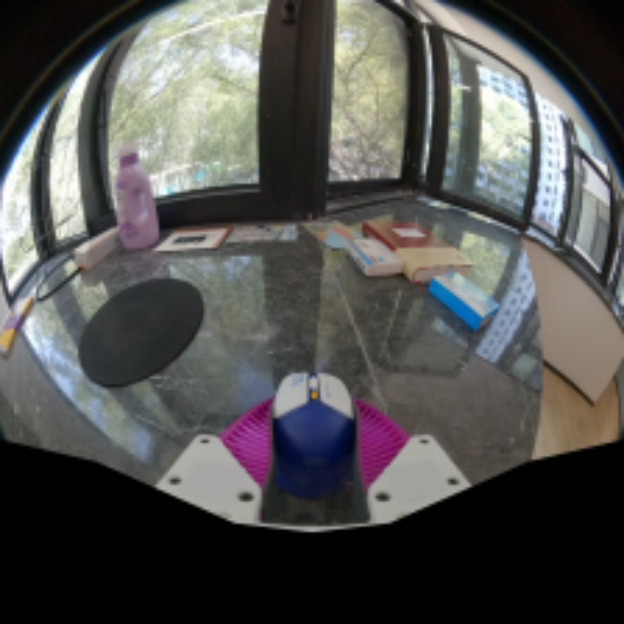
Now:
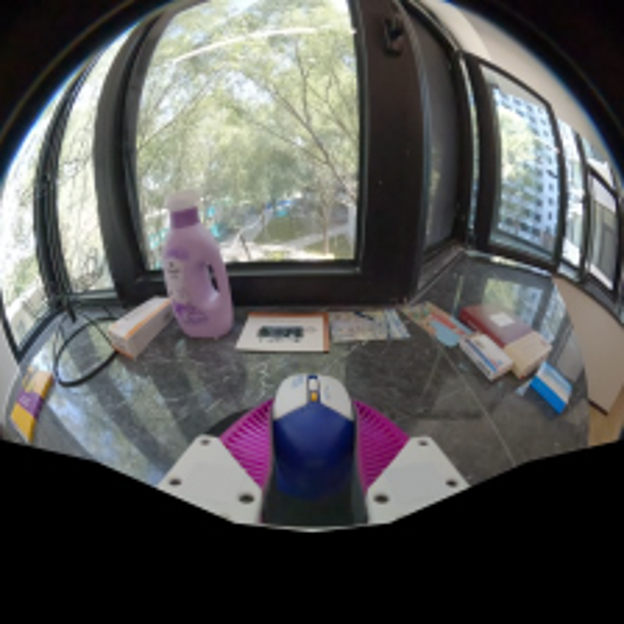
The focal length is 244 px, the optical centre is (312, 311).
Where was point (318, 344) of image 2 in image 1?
[211, 243]
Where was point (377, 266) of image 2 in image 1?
[275, 184]
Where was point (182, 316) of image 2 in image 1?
[123, 233]
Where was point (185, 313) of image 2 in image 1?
[124, 230]
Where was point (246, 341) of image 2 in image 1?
[163, 246]
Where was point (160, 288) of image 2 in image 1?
[115, 219]
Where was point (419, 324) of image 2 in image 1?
[312, 233]
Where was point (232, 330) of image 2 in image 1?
[158, 241]
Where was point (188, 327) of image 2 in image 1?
[127, 241]
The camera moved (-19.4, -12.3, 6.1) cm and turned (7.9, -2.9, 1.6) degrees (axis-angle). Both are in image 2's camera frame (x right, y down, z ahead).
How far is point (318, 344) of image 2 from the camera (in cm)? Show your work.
Same point in image 1: (211, 243)
Lens distortion: too large to triangulate
Depth ≈ 41.8 cm
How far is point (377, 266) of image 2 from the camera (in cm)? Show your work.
Same point in image 1: (275, 184)
Lens distortion: too large to triangulate
Depth ≈ 46.9 cm
